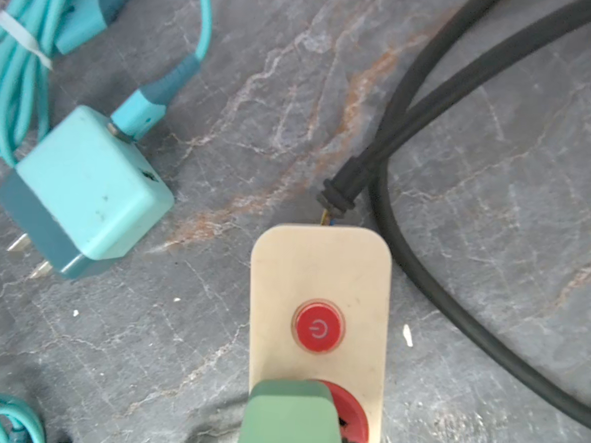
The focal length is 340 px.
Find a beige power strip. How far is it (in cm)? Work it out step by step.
Location: (367, 277)
Opposite edges: (249, 339), (387, 348)
Apparent size = √((387 - 249)² + (348 - 339)²) = 138 px
Actual size ≈ 4.6 cm
Depth = focal length × actual size / apparent size = 340 × 4.6 / 138 = 11.3 cm
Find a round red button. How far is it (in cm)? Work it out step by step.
Location: (317, 327)
Opposite edges: (291, 324), (345, 329)
Apparent size = √((345 - 291)² + (329 - 324)²) = 54 px
Actual size ≈ 1.8 cm
Depth = focal length × actual size / apparent size = 340 × 1.8 / 54 = 11.3 cm
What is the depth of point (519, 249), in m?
0.13
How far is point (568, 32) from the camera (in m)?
0.12
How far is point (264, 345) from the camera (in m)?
0.11
